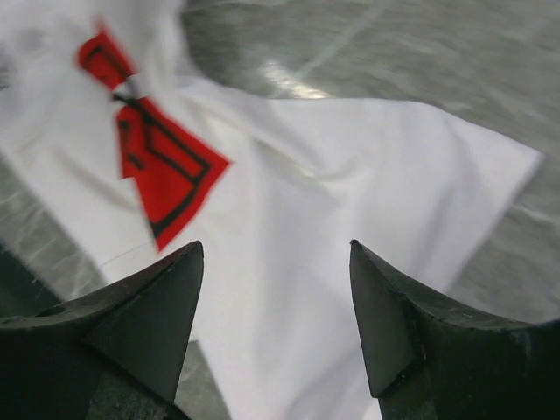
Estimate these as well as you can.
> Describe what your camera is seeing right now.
A crumpled white cloth with a red and black design lies on a grey, marbled-looking surface, with two dark gripper fingers in the foreground.
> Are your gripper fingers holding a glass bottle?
No, there is no glass bottle between the fingers.
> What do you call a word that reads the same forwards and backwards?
It is called a palindrome.
> Give me the side offset to the white t-shirt at pixel (350, 166), measured from the fingertips. Reply in plain English.
Close to 5.4 cm right.
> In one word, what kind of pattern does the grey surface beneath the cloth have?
Marbled
